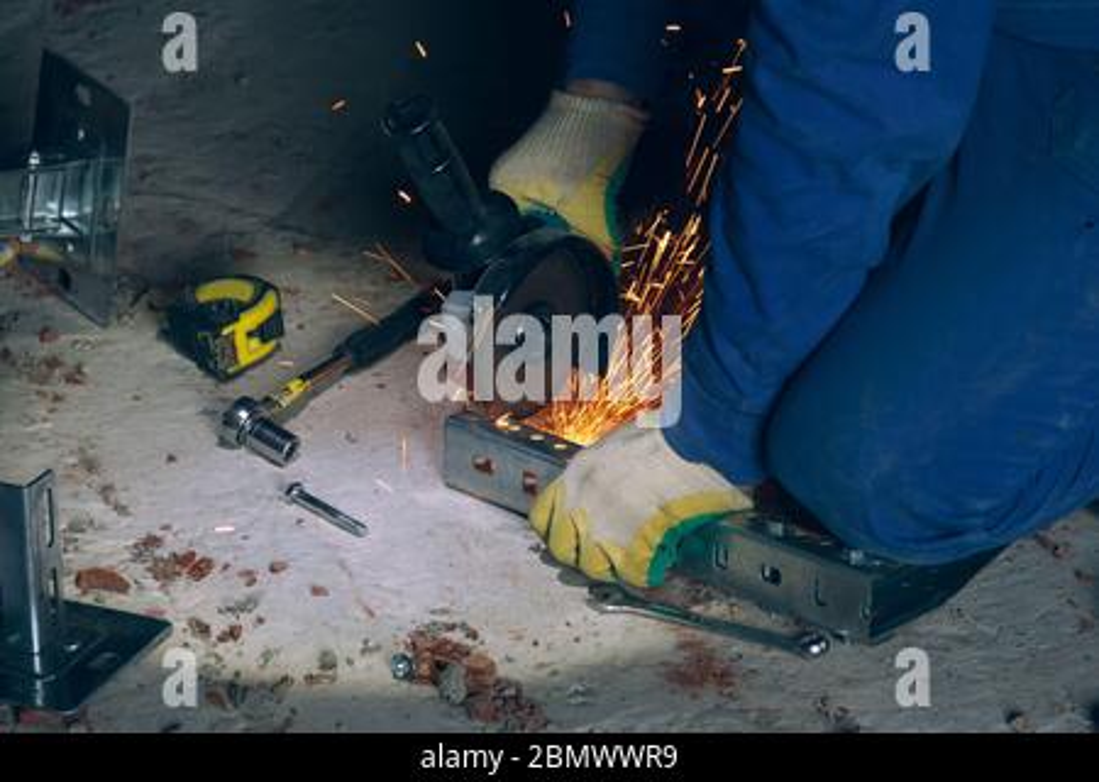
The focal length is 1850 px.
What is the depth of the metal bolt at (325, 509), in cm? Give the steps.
Edges: (286, 486), (364, 536)
Physical span ≈ 14.9 cm
Span in the image = √((364 − 286)² + (536 − 486)²) = 93 px
Depth = focal length × physical span / span in the image = 1850 × 14.9 / 93 = 296.4 cm
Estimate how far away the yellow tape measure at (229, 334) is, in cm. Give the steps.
Edges: (161, 327), (284, 327)
Physical span ≈ 22.1 cm
Span in the image = 284 − 161 = 123 px
Depth = focal length × physical span / span in the image = 1850 × 22.1 / 123 = 332.4 cm
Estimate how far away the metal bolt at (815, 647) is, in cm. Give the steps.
Edges: (799, 645), (832, 645)
Physical span ≈ 4.8 cm
Span in the image = 832 − 799 = 33 px
Depth = focal length × physical span / span in the image = 1850 × 4.8 / 33 = 269.1 cm
